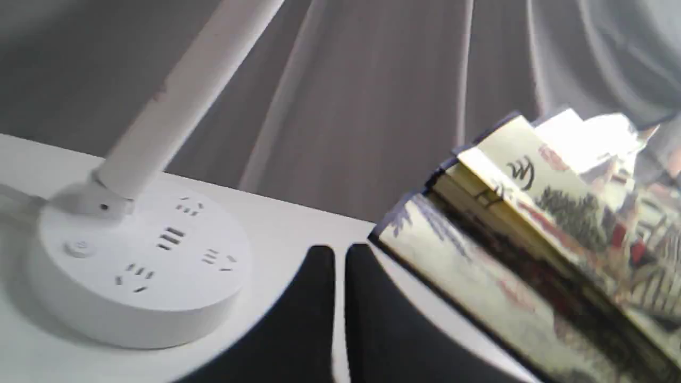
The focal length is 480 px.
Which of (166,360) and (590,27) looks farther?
(590,27)

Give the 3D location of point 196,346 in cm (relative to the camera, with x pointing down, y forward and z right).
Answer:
(11.7, 30.9, -8.9)

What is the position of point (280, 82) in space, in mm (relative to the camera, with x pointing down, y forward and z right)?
(-178, 1058, -120)

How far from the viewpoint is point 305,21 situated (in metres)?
1.032

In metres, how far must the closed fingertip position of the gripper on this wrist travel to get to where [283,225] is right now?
0.360

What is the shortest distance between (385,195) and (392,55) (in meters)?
0.395

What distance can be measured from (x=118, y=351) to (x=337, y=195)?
99.0 cm

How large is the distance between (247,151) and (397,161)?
0.425m

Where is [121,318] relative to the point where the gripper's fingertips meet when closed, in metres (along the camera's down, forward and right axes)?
(0.060, 0.155, -0.124)

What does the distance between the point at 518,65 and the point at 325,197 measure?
2.189 feet

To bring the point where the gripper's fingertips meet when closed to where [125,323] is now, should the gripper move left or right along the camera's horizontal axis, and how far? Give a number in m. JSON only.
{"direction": "left", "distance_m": 0.123}

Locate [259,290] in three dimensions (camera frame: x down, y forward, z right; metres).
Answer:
(0.100, 0.379, -0.060)

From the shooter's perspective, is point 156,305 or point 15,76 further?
point 15,76

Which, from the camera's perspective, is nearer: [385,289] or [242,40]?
[385,289]

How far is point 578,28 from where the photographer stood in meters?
1.396

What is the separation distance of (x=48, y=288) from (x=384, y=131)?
3.358 feet

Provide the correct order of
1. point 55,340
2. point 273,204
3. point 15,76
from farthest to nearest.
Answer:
1. point 15,76
2. point 273,204
3. point 55,340

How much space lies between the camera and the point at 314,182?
120.6 centimetres

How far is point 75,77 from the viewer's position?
3.128 feet

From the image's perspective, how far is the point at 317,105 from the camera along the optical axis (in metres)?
1.121

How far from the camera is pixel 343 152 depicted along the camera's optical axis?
1210mm

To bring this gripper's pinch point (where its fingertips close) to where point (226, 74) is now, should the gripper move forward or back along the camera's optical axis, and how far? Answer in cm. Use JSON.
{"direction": "forward", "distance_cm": 17.3}

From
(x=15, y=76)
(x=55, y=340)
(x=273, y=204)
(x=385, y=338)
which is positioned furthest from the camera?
(x=15, y=76)

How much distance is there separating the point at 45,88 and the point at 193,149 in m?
0.303

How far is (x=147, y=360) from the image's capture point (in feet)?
0.927

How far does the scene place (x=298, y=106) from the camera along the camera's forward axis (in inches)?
43.28

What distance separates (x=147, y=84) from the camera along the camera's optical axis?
0.993 meters
